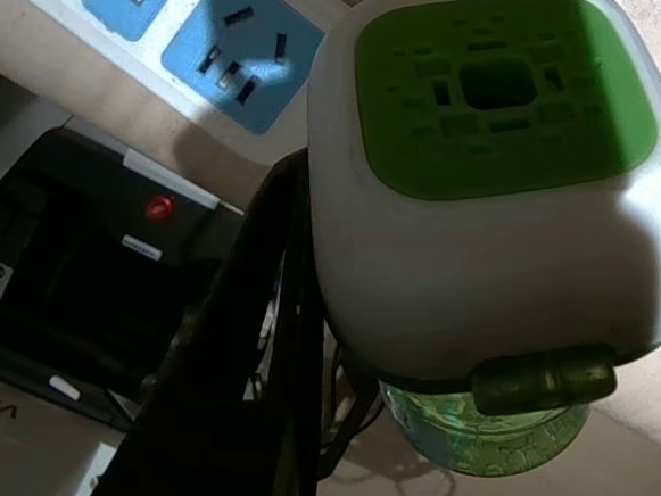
### Distance between the surface at (259, 33) and the surface at (255, 117) please
Report lengths in centimeters.
2.7 cm

### what depth is the surface at (630, 470) at
Report lengths in centimeters.
112.3 cm

### What's the z-distance of the surface at (60, 262) from the camera in centimeters?
85.7 cm

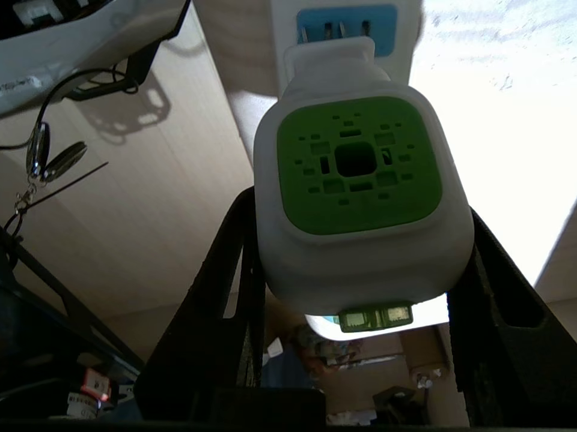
### Distance between the surface at (205, 210) and the surface at (86, 224) please
Report lengths in centimeters.
39.6 cm

### what depth is the surface at (258, 59) at
Report lengths in centimeters.
17.4 cm

### What's the z-distance of the surface at (86, 224) from the camera in centimeters?
134.4 cm

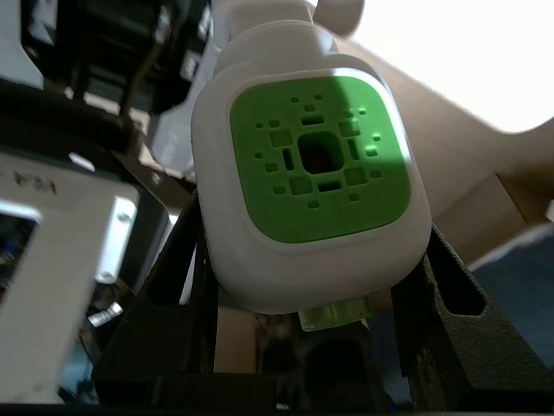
### Distance between the surface at (61, 243) and the surface at (97, 167) please
Report lengths in centimeters.
8.5 cm

### what depth is the surface at (467, 100) at
Report lengths in centimeters.
24.9 cm

### What's the z-distance of the surface at (61, 243) from the camera in centimeters?
29.1 cm

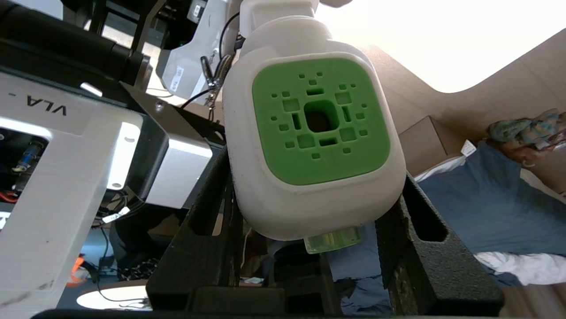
### Distance between the surface at (29, 84) and the surface at (495, 88) please
Report lengths in centimeters.
165.9 cm

### what depth is the surface at (559, 227) at
Report lengths in centimeters.
123.2 cm

### What's the z-distance of the surface at (412, 142) from the camera in centimeters?
151.7 cm

